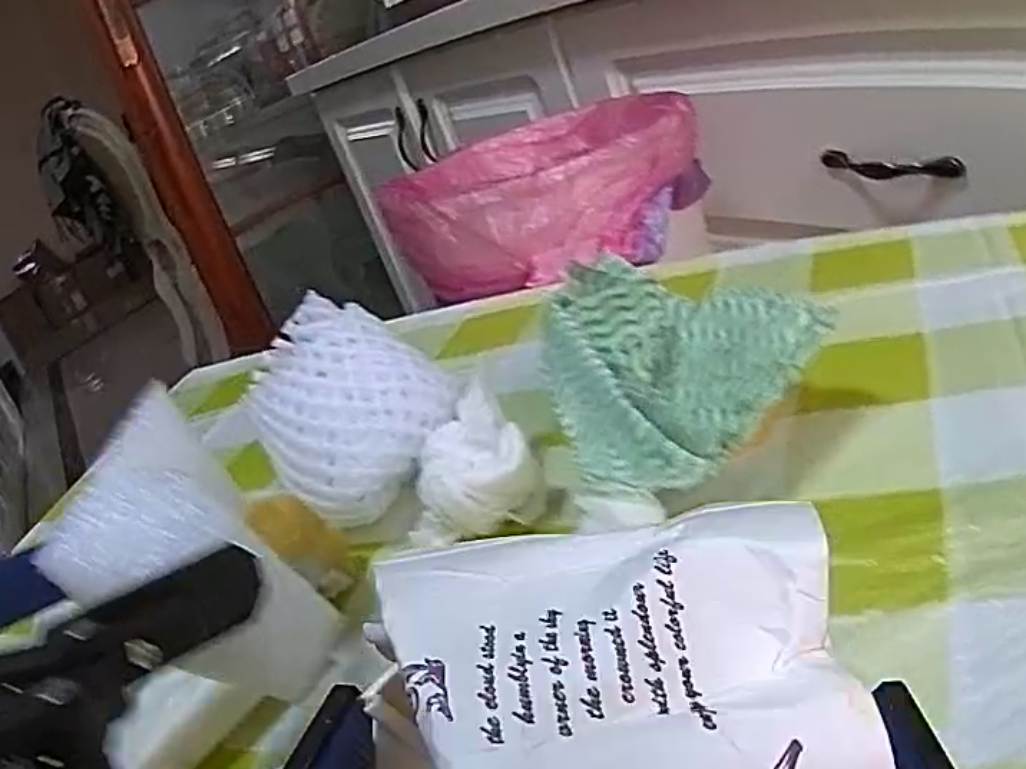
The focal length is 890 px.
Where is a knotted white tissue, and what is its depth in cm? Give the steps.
Location: (479, 470)
Opposite edges: (417, 457), (544, 471)
Apparent size = √((544 − 417)² + (471 − 457)²) = 128 px
Actual size ≈ 5.0 cm
Distance from the camera = focal length × actual size / apparent size = 890 × 5.0 / 128 = 34.8 cm
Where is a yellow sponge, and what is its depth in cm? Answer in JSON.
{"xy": [300, 534], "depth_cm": 30.7}
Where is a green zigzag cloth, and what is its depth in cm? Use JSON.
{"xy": [672, 370], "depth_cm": 32.1}
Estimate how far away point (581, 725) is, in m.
0.106
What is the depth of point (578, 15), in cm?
75.9
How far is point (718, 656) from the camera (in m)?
0.111
